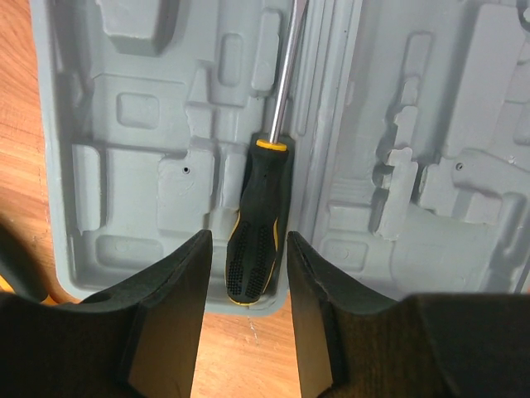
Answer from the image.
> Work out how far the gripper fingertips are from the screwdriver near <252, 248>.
0.2 inches
